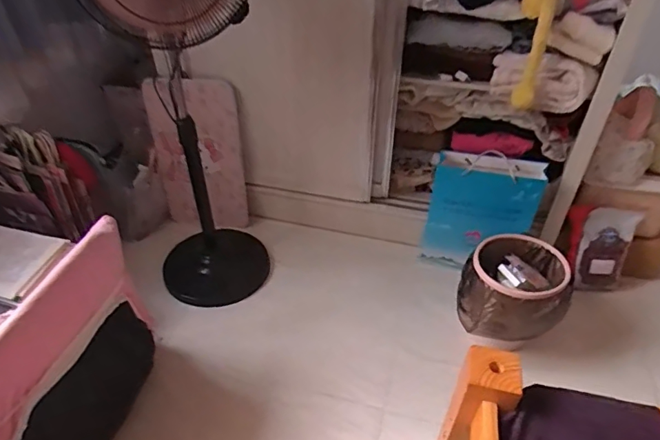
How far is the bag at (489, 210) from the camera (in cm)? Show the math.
Edge pixels: (427, 209), (538, 209)
Real span ≈ 29.9 cm
Span in the image = 538 - 427 = 111 px
Focal length ≈ 480 px
Depth = focal length * real span / span in the image = 480 * 29.9 / 111 = 129.3 cm
